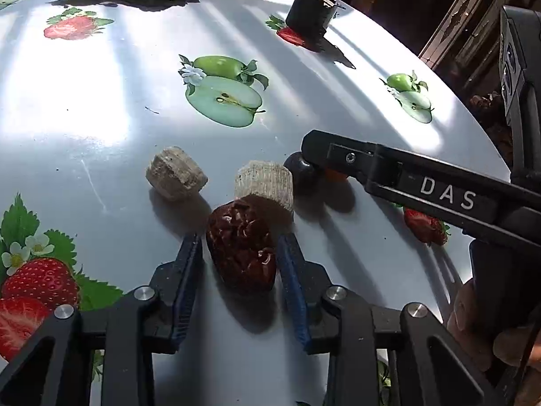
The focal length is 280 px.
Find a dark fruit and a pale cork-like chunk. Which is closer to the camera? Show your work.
Dark fruit: at (304, 175), depth: about 15.3 cm
Pale cork-like chunk: at (173, 173), depth: about 12.0 cm
Depths: 12.0 < 15.3
Closer to the camera: pale cork-like chunk
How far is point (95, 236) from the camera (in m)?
0.113
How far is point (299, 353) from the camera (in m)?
0.107
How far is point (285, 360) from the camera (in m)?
0.103
